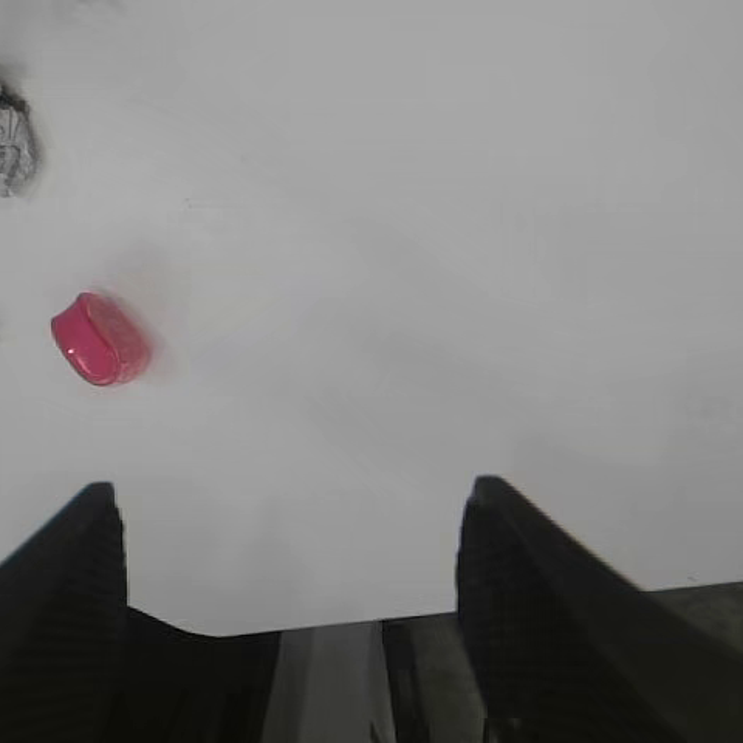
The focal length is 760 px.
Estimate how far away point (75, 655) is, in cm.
9.5
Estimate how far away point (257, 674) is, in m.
0.726
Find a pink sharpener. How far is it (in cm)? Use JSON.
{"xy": [99, 341], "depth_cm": 29.7}
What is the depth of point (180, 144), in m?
0.320
